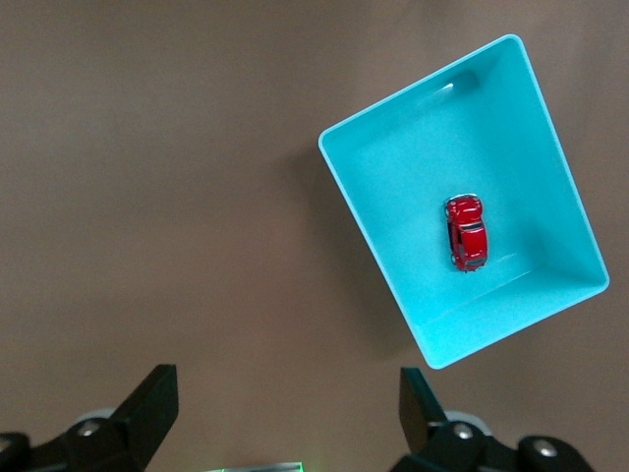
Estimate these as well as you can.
How far does the camera sit from the blue box at (373, 216)?
Options: 2.09 metres | 0.27 metres | 1.05 metres | 0.53 metres
-> 0.53 metres
From the camera, how far is the red beetle toy at (466, 232)?
Options: 2.19 metres | 1.05 metres | 0.50 metres | 0.24 metres
-> 0.50 metres
Is the surface at (409, 384) more in the foreground than the surface at (414, 144)?
Options: Yes | No
-> Yes
between the surface at (513, 348) and the surface at (342, 59) which is further from camera
Options: the surface at (513, 348) | the surface at (342, 59)
-> the surface at (513, 348)
please estimate depth for the surface at (540, 300)
Options: 0.49 metres | 0.23 metres
-> 0.49 metres
What depth would a depth sensor at the camera report for the surface at (110, 25)?
Options: 0.06 metres | 0.12 metres | 0.47 metres | 0.24 metres
-> 0.47 metres
What's the distance from my viewpoint to the surface at (182, 200)?
Options: 0.52 metres | 0.34 metres | 1.24 metres | 0.80 metres
-> 0.52 metres
